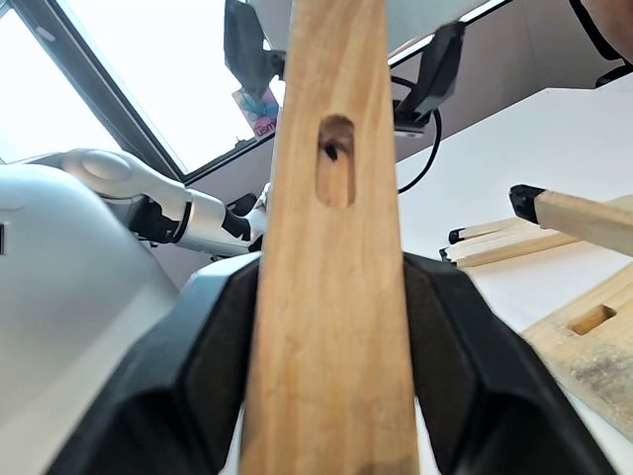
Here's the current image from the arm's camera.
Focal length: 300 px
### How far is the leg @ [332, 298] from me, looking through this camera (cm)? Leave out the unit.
8.0

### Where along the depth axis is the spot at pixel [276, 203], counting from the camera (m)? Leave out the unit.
0.089

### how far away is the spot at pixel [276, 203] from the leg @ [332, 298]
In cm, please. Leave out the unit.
3.3

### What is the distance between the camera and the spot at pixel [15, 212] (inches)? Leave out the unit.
7.9

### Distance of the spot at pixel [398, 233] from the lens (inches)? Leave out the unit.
3.4

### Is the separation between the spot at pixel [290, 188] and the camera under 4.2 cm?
No.

